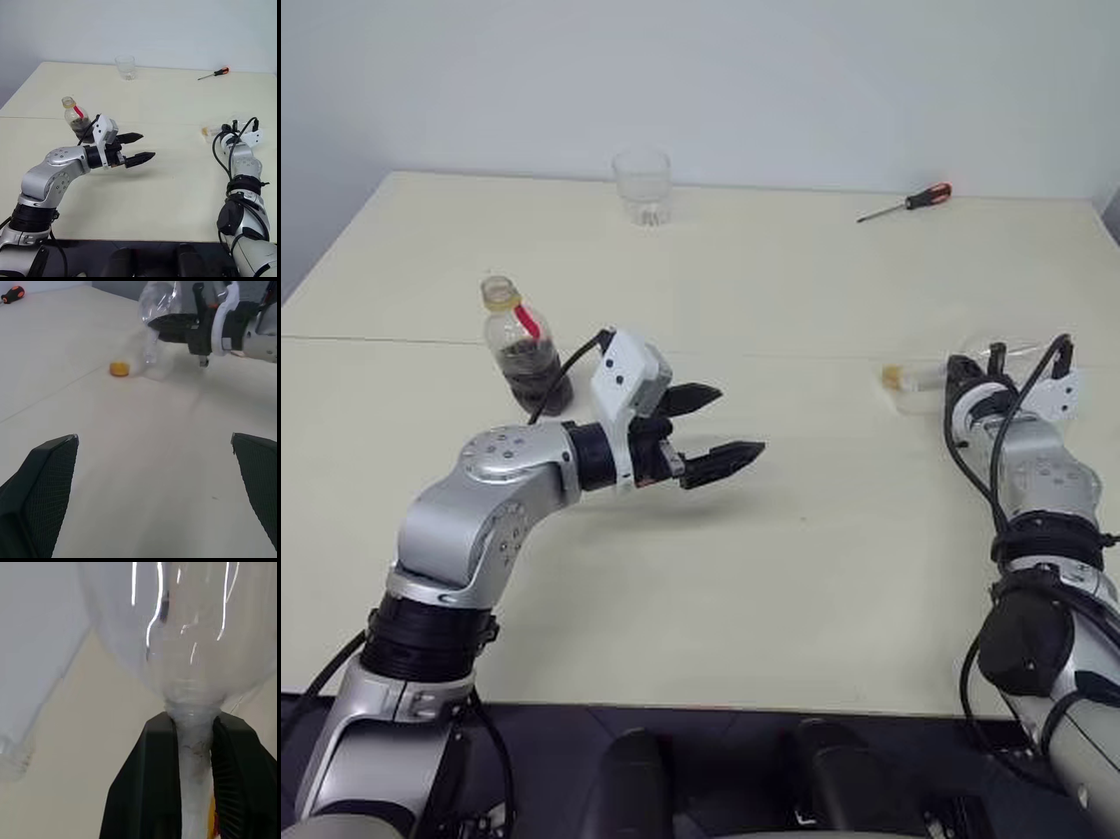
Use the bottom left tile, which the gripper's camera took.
does the camera sit more than 1 m from point x=41, y=718
(yes/no)
no

Please tell me the depth of point x=172, y=733 as seen from the camera.
0.081 m

Work out how much farther point x=44, y=689 lies from the camera than point x=270, y=778 does.
0.522 m

How far is point x=205, y=798 from where the picture was taken?
0.090 m

Could you check if point x=158, y=736 is closer to the camera than 0.054 m? (yes/no)
no

